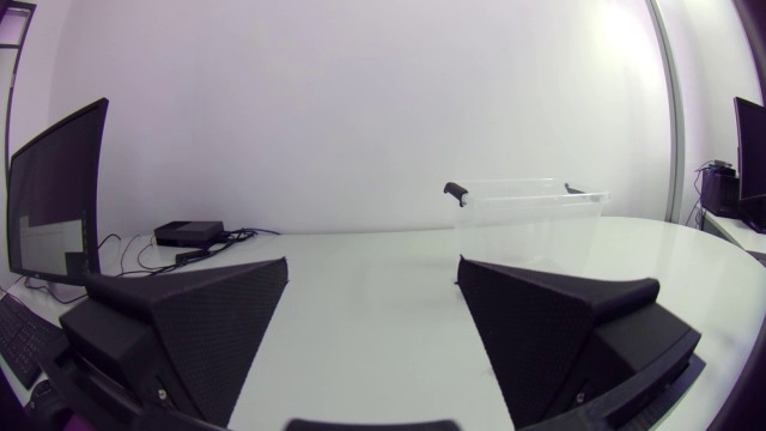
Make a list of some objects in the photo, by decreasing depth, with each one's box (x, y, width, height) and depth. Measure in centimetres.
- black power adapter box: [154, 221, 70, 28]; 67.6 cm
- clear plastic bin: [444, 178, 166, 95]; 35.0 cm

